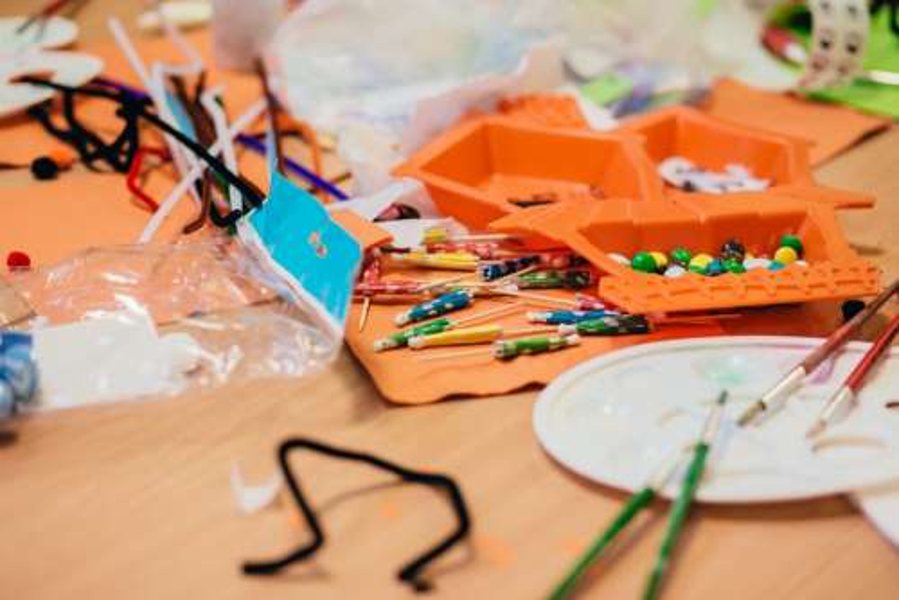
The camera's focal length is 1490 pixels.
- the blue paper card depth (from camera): 0.756 metres.
